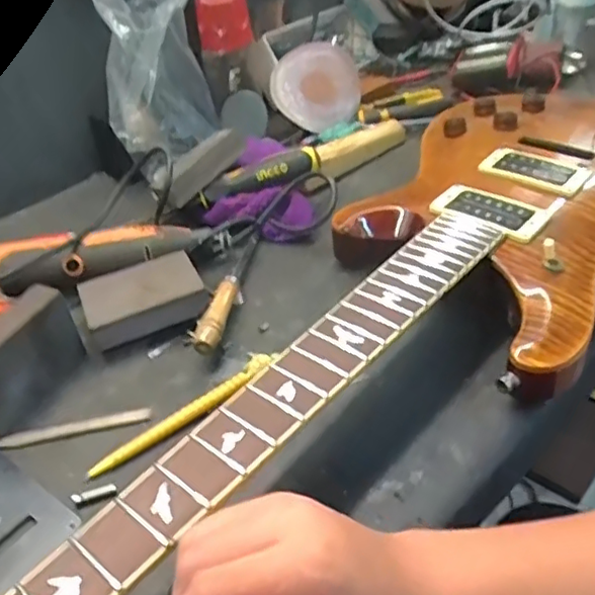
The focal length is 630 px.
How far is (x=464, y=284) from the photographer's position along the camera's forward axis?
51.0 centimetres

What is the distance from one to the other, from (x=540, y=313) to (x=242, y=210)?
31.6 centimetres

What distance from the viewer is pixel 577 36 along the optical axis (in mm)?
889

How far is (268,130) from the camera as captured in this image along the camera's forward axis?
31.82 inches

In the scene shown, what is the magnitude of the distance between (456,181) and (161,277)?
0.285m

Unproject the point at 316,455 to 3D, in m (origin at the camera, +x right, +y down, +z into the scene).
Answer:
(0.013, 0.112, 0.443)

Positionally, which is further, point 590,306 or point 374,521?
point 590,306

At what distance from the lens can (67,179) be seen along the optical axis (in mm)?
772

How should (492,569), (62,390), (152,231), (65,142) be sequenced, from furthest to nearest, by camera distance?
(65,142) > (152,231) > (62,390) > (492,569)

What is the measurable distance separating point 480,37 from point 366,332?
68.0cm

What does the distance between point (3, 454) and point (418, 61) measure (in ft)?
2.656

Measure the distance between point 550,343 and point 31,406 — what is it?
1.275 ft

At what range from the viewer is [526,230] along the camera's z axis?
528mm

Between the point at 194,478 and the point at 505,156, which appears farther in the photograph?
the point at 505,156

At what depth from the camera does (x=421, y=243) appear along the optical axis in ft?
1.665

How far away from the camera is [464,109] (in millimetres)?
706

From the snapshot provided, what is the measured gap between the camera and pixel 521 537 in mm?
349

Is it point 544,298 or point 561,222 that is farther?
point 561,222

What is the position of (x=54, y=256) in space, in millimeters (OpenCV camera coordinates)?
(-225, -38, 581)

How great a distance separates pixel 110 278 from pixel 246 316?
125mm

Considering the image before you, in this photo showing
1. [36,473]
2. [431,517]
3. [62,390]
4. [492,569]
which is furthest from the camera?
[62,390]

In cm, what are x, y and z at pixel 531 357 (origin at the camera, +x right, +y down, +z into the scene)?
(15.7, 4.0, 42.1)

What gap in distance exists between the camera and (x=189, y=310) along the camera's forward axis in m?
0.535
